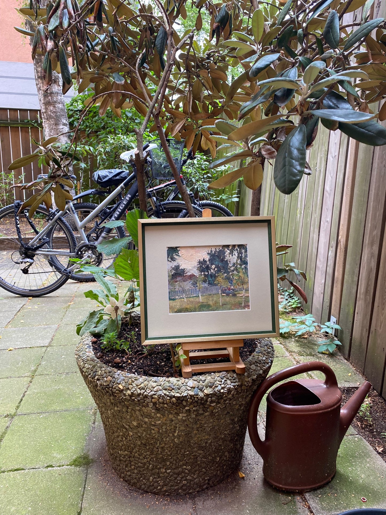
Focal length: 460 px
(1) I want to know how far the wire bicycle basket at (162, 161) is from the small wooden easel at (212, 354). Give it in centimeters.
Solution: Approx. 236.6 centimeters
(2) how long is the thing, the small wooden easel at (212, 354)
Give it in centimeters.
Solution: Approx. 44.5 centimeters
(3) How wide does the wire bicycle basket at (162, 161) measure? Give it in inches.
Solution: Approx. 12.7 inches
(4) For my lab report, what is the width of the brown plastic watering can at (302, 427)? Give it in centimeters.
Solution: Approx. 37.4 centimeters
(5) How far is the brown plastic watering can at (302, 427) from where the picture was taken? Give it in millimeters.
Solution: Approx. 1248 millimeters
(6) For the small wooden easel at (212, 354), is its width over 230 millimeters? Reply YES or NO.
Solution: NO
